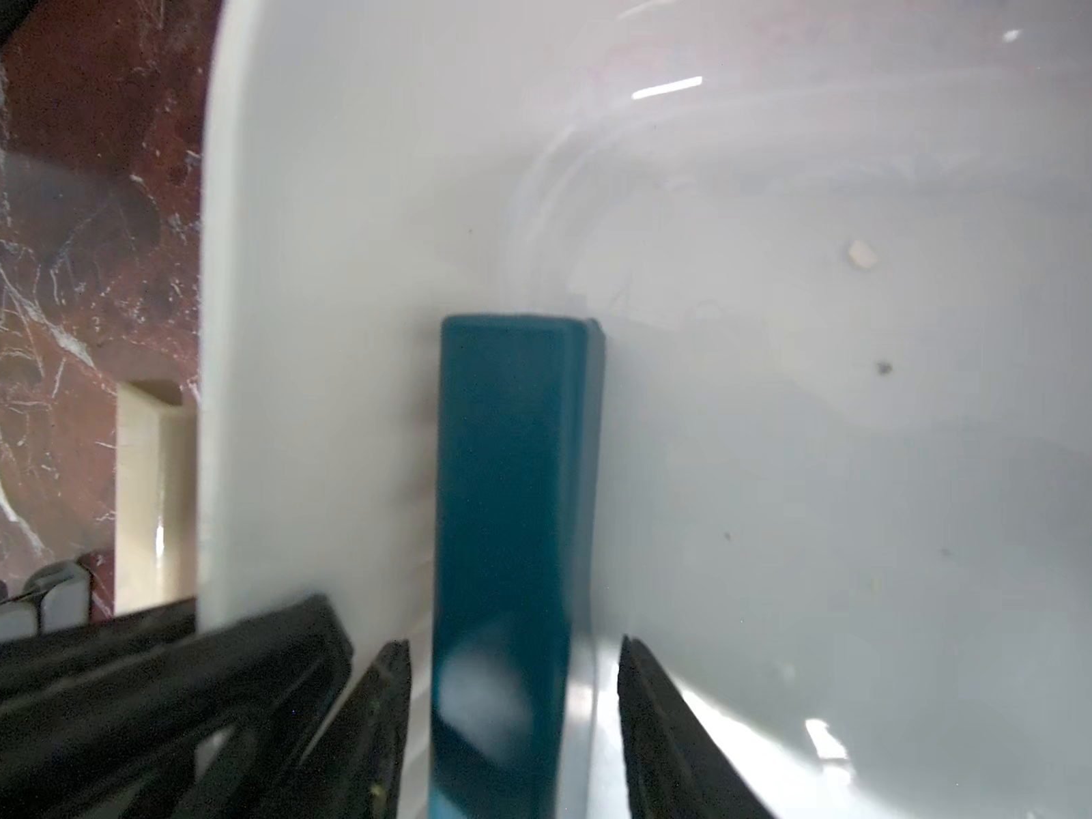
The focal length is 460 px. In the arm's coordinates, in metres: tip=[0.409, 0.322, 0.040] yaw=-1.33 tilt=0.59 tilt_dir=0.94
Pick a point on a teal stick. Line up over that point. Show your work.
Teal stick: at (510, 460)
Where the gripper would land: (513, 666)
Offset right in the picture ≈ 0.005 m
Offset up in the picture ≈ 0.043 m
Picture right, in the arm's axes = (cos(yaw), sin(yaw)) = (cos(-1.33), sin(-1.33)) = (0.238, -0.971)
Picture up, in the arm's axes = (-sin(yaw), cos(yaw)) = (0.971, 0.238)
Move = offset right × picture right + offset up × picture up = 0.005 × (0.238, -0.971) + 0.043 × (0.971, 0.238) = (0.043, 0.005) m
Target = tip + move = (0.409, 0.322) + (0.043, 0.005) = (0.452, 0.327) m
Distance to move = √(0.043² + 0.005²) = 0.043 m
Lined up before the move (within 0.02 m)? 0.043 ≥ 0.02, so no
